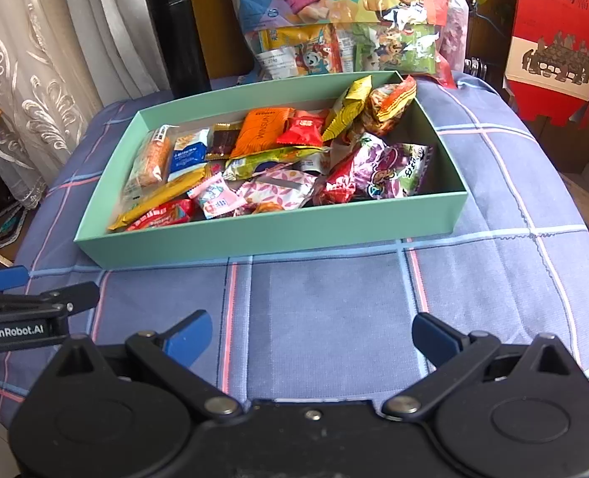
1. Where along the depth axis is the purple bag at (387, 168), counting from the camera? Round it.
29 cm from the camera.
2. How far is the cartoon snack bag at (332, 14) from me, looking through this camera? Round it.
The camera is 36 cm from the cartoon snack bag at (332, 14).
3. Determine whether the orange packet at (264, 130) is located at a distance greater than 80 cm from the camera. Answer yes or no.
No
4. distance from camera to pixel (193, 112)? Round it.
40 cm, roughly.
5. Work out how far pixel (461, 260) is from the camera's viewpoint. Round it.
About 25 cm.
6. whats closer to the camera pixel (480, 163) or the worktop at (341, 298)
The worktop at (341, 298), I think.
